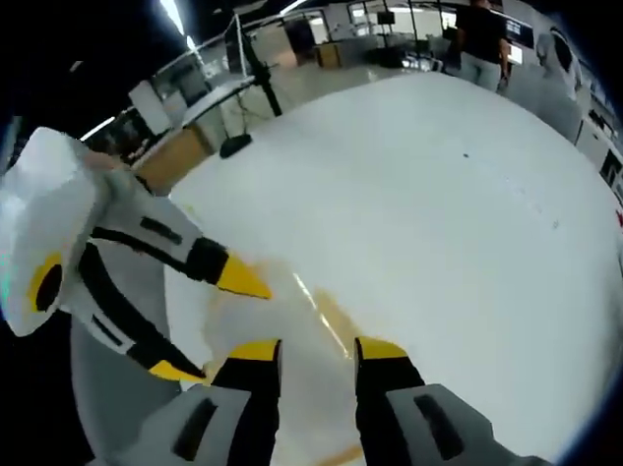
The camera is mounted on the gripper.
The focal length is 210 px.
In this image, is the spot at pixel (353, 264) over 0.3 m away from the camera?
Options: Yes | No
No
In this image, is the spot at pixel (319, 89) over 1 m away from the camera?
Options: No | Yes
Yes
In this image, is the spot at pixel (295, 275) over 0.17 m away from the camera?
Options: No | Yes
Yes
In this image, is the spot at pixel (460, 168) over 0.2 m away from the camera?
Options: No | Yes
Yes
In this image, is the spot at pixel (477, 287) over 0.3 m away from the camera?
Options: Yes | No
No
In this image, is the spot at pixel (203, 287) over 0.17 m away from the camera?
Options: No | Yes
Yes
